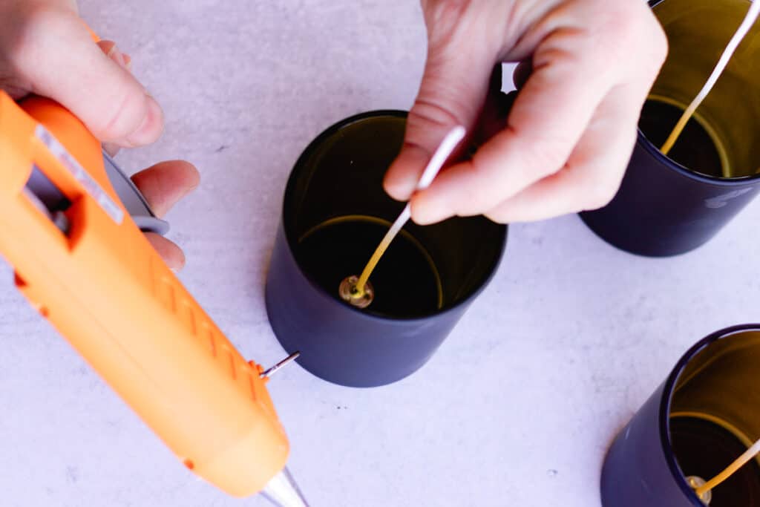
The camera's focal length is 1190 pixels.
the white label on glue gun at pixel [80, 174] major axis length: 39 millimeters.
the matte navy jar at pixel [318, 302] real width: 88 millimeters.
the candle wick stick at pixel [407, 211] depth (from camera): 403 millimeters.
